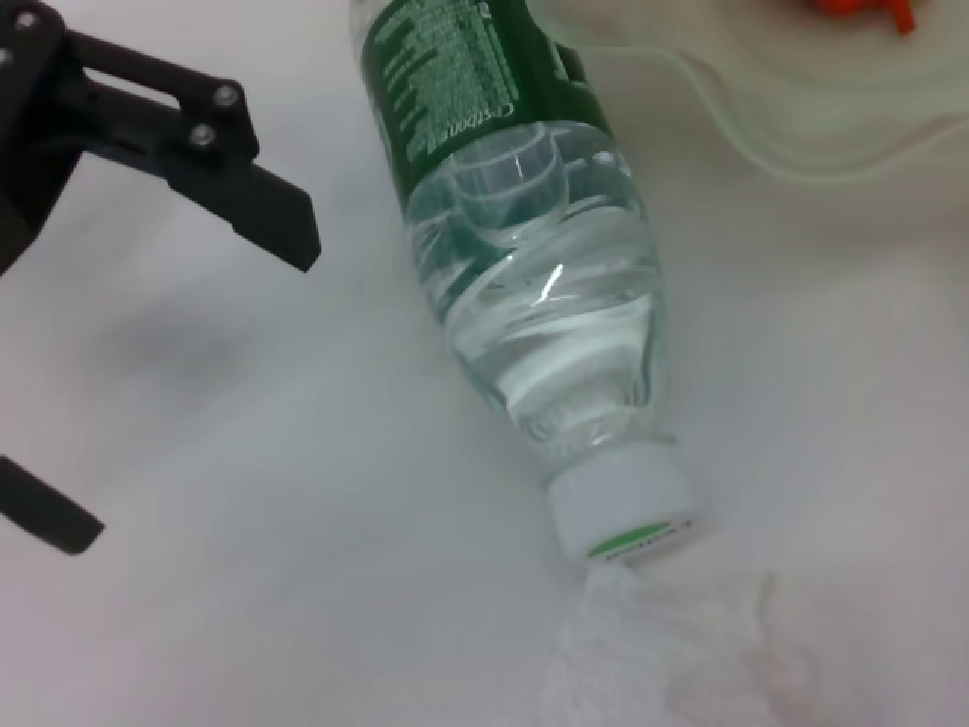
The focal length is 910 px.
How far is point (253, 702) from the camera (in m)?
0.231
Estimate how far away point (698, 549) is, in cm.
22.5
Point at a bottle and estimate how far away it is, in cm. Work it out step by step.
Pixel: (515, 258)
Endpoints: (426, 299), (651, 237)
Size in pixels = √((651 − 426)² + (299 − 237)²) = 233 px
True size ≈ 5.5 cm
Depth = focal length × true size ÷ size in pixels = 910 × 5.5 ÷ 233 = 21.5 cm
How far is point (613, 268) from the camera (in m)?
0.203
